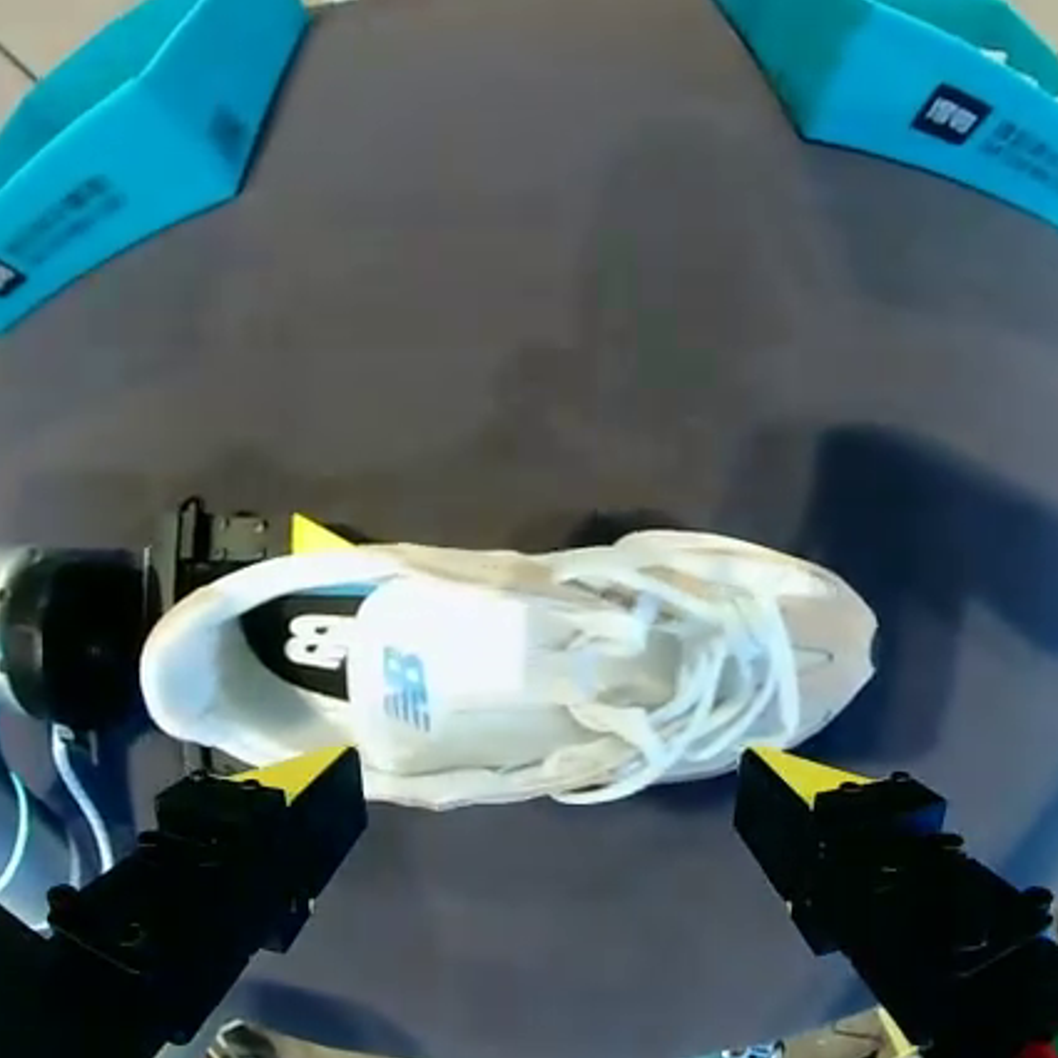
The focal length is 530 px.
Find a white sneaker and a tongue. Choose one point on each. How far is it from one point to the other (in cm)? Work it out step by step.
White sneaker: pixel (586, 673), depth ≈ 16.2 cm
Tongue: pixel (464, 678), depth ≈ 15.2 cm
Gap across the image ≈ 3.7 cm
Depth gap = 16.2 - 15.2 = 1.0 cm
Distance = √(gap across the image² + depth gap²) = √(3.7² + 1.0²) = 3.8 cm
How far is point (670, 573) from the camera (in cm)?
17.1
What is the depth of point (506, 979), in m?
0.241
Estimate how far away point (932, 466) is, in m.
0.242
